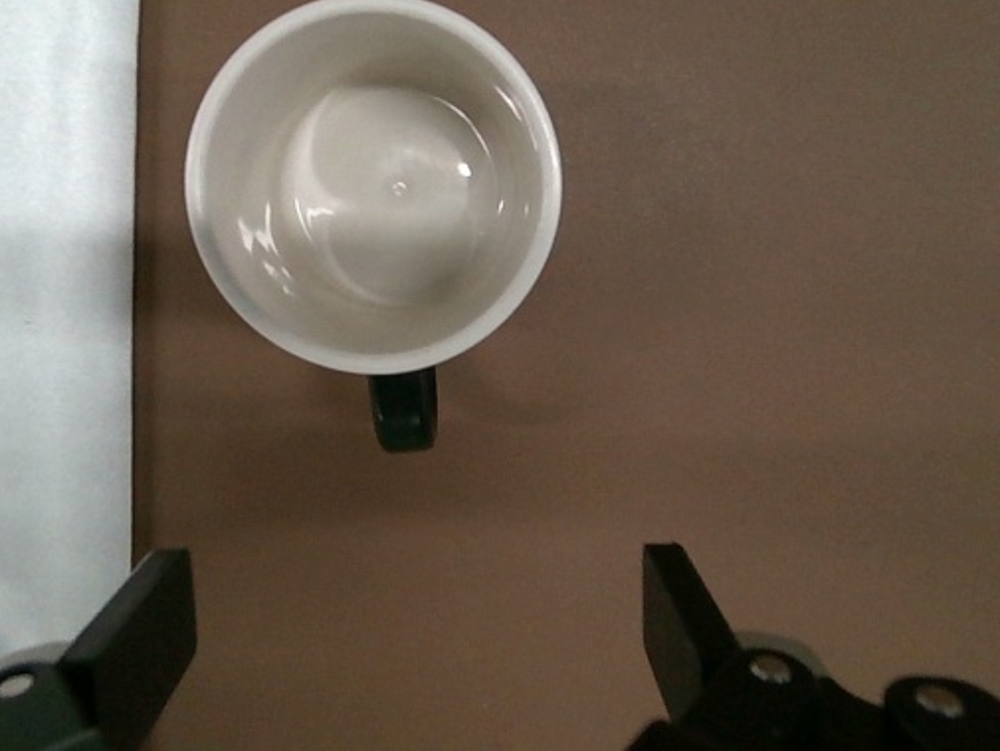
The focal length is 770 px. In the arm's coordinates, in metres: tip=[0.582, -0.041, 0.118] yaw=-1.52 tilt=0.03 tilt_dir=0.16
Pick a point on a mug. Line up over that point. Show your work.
Mug: at (373, 179)
Spot straight below the gripper: (439, 408)
Gap right in the picture ≈ -0.023 m
Gap up in the picture ≈ 0.085 m
Picture right, in the arm's axes = (cos(yaw), sin(yaw)) = (cos(-1.52), sin(-1.52)) = (0.051, -0.999)
Picture up, in the arm's axes = (-sin(yaw), cos(yaw)) = (0.999, 0.051)
Move = gap right × picture right + gap up × picture up = -0.023 × (0.051, -0.999) + 0.085 × (0.999, 0.051) = (0.084, 0.027) m
Target = tip + move = (0.582, -0.041) + (0.084, 0.027) = (0.666, -0.014) m
Length of the move = √(0.084² + 0.027²) = 0.088 m
Already lined up (within 0.02 m)? 0.088 ≥ 0.02, so no
